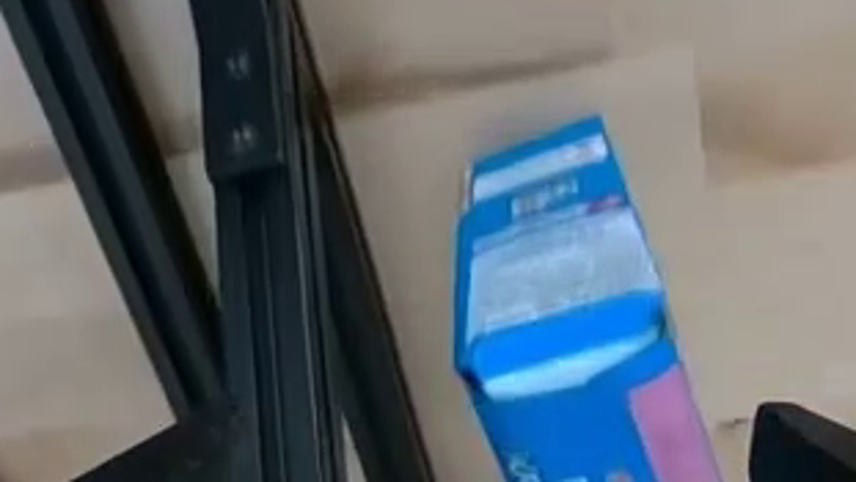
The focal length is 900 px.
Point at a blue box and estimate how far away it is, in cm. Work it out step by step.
Position in the image: (565, 342)
Edges: (477, 414), (674, 354)
Size in the image = sqrt((674 - 477)**2 + (414 - 354)**2) = 206 px
True size ~ 3.9 cm
Distance from the camera = focal length * true size / size in the image = 900 * 3.9 / 206 = 17.0 cm
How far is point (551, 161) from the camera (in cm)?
24.5
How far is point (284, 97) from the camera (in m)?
0.219
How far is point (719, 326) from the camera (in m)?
0.301
